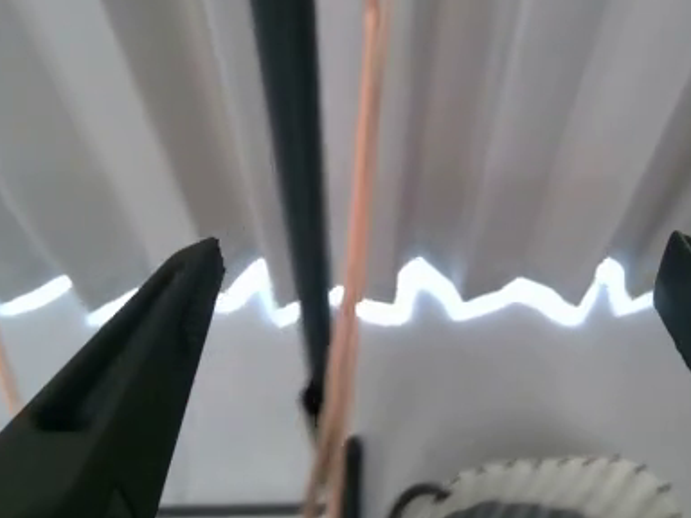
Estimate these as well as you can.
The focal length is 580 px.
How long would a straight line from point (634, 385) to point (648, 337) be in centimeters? 13.1
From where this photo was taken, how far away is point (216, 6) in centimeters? 74.7
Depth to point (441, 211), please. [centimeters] 106.8
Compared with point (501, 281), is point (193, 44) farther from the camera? nope
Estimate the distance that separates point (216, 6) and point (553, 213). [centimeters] 68.7
